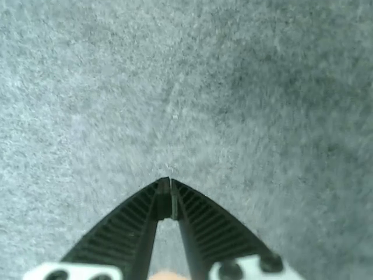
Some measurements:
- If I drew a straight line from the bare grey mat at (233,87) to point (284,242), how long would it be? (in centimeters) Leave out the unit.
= 12.9
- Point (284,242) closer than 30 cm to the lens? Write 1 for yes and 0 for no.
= 1
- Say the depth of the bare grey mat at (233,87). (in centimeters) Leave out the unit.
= 17.6
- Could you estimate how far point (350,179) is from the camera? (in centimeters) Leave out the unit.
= 19.1
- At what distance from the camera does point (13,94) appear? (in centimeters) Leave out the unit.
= 17.9
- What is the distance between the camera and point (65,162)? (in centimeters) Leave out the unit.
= 19.2
